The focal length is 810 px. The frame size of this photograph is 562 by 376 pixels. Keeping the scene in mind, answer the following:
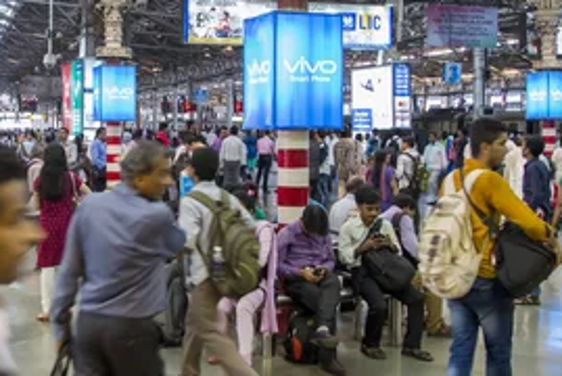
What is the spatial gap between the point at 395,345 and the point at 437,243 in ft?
8.89

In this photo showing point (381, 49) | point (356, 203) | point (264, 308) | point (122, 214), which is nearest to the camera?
point (122, 214)

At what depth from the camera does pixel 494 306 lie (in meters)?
4.54

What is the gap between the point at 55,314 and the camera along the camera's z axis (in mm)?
3476

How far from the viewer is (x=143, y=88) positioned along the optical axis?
5168cm

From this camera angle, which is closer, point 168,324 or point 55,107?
point 168,324

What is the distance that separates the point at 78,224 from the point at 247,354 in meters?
2.52

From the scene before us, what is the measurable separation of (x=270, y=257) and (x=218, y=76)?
3392 cm

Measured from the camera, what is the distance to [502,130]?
4506mm

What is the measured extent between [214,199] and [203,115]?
122ft

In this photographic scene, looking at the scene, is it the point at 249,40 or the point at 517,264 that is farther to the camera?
the point at 249,40

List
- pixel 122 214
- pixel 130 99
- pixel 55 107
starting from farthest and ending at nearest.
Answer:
pixel 55 107
pixel 130 99
pixel 122 214

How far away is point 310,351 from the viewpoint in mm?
6328

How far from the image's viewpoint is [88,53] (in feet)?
64.0

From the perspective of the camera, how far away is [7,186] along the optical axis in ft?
4.37

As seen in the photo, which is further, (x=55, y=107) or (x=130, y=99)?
(x=55, y=107)

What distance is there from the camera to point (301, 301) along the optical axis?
244 inches

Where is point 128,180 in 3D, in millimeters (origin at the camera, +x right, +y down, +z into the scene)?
(-675, -31, 3537)

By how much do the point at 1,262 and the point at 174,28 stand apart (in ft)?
90.7

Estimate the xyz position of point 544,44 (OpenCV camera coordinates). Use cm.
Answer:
(554, -309, 1830)

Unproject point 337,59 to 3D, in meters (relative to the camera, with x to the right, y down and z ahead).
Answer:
(0.44, -1.05, 6.67)

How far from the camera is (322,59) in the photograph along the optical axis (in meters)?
6.61

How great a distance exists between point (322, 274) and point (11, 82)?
173 ft
